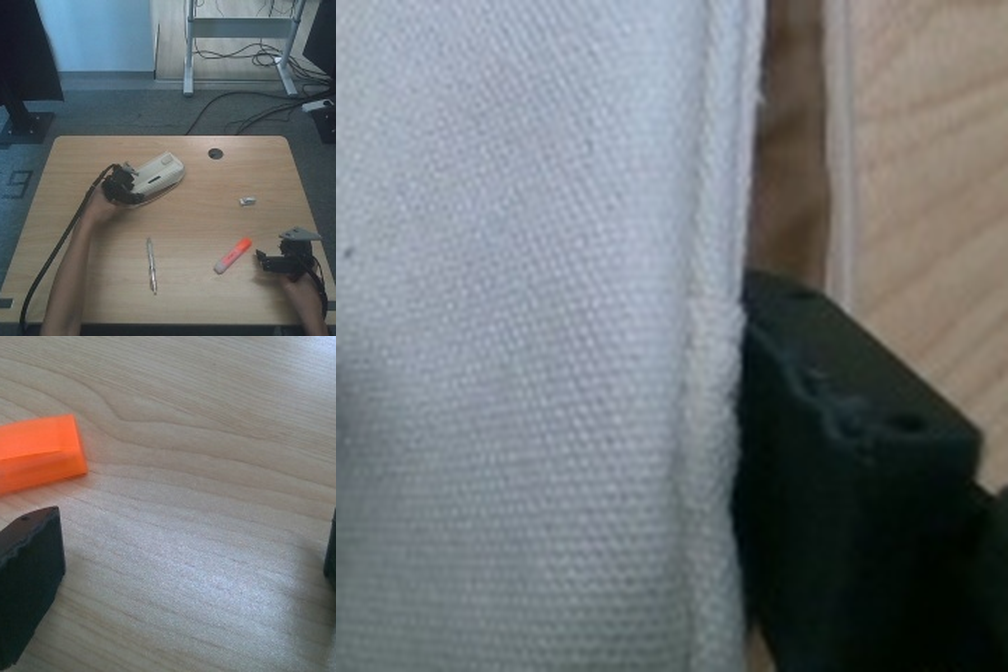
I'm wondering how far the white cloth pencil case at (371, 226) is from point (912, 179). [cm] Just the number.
7.2

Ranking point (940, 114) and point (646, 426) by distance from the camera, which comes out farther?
point (940, 114)

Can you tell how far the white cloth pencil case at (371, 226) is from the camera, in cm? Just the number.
10.5

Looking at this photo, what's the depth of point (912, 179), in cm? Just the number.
14.2

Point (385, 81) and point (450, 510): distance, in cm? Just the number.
5.1

